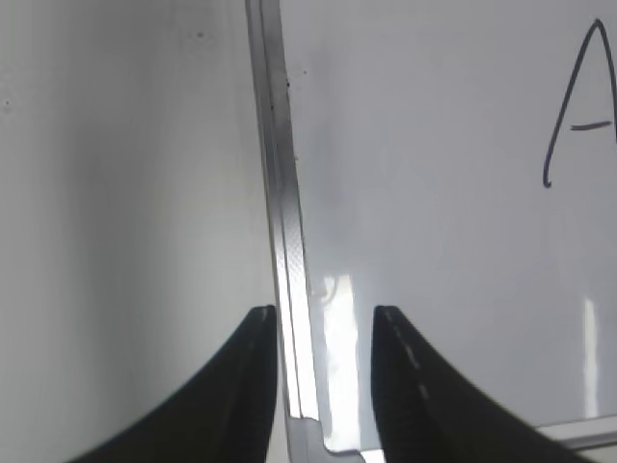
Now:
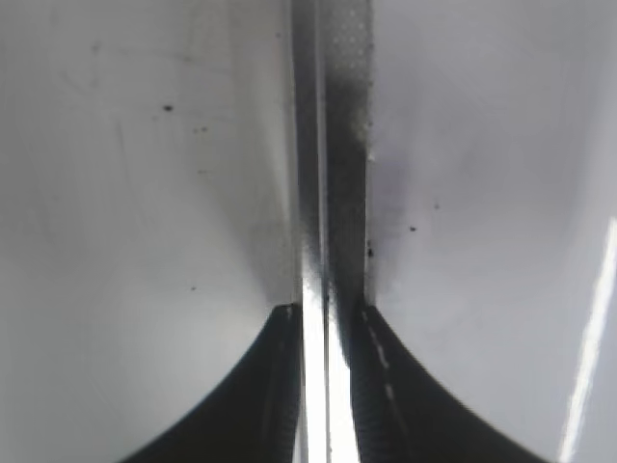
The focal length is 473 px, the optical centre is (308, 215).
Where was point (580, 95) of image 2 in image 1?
[359, 26]
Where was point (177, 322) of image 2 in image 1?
[207, 132]
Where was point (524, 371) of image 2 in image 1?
[364, 151]
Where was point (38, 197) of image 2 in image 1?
[152, 74]
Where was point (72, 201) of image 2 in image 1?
[166, 75]
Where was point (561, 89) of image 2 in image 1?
[351, 24]
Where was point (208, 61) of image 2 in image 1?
[221, 14]
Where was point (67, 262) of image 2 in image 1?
[161, 103]
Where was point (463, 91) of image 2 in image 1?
[313, 22]
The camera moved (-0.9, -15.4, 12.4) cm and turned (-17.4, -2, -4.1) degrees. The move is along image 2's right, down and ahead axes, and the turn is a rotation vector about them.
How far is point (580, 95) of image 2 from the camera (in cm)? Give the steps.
Match in image 1: (359, 26)
Lens distortion: small
Corrected for the turn = (359, 26) rotated by (17.4, 2, 4.1) degrees = (410, -166)
Parallax in y = -166 − 95 = -261 px
Pixels from centre = -166 − 215 = -381 px
Depth = (focal length × move down − pixels from centre × move ahead) / parallax = (473 × (-15.4) − (-381) × 12.4) / (-261) = (-7284.2 − (-4724.4)) / (-261) = -2559.8 / (-261) = 9.8 cm
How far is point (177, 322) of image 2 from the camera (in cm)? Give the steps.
Match in image 1: (207, 132)
Lens distortion: small
Corrected for the turn = (207, 132) rotated by (17.4, 2, 4.1) degrees = (226, -36)
Parallax in y = -36 − 322 = -358 px
Pixels from centre = -36 − 215 = -251 px
Depth = (focal length × move down − pixels from centre × move ahead) / parallax = (473 × (-15.4) − (-251) × 12.4) / (-358) = (-7284.2 − (-3112.4)) / (-358) = -4171.8 / (-358) = 11.7 cm
